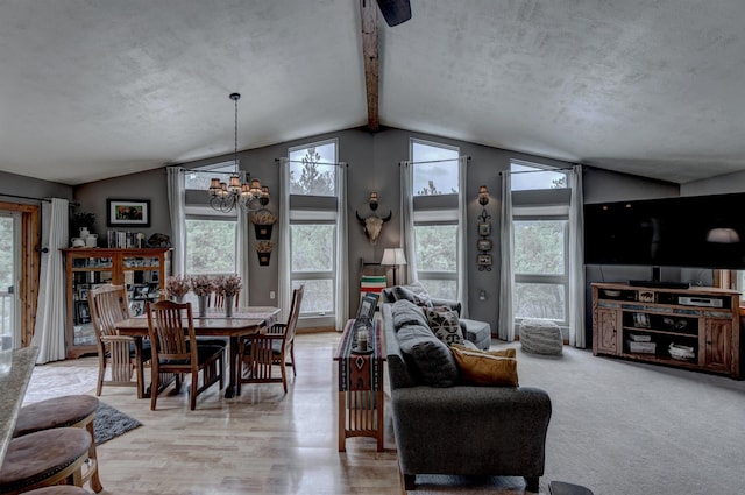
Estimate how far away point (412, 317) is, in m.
3.195
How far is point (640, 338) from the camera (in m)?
4.408
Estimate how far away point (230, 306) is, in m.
3.727
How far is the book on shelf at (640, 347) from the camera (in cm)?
437.1
